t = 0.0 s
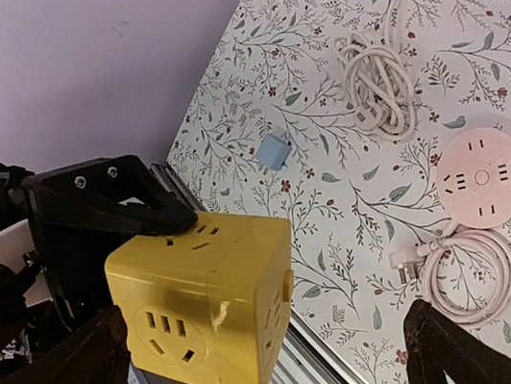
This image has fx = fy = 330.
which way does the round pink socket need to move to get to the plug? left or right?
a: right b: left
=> b
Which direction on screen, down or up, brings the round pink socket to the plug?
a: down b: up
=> a
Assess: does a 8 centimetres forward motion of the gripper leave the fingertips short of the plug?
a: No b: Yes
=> b
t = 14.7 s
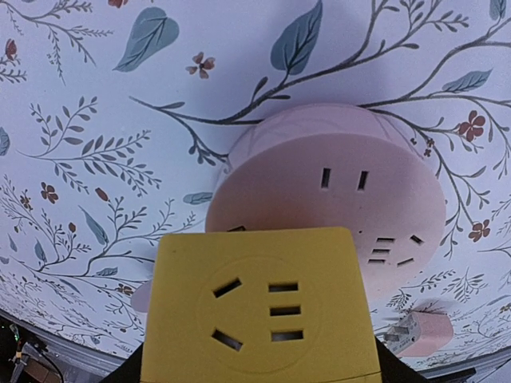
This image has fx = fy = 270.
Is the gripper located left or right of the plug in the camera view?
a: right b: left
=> b
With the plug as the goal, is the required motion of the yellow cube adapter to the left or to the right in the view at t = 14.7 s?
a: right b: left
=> a
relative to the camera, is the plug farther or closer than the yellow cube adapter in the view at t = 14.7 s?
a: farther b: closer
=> a
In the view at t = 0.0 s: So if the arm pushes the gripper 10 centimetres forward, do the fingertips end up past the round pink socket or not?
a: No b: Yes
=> a
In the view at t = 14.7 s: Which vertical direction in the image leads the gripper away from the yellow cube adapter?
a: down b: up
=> a
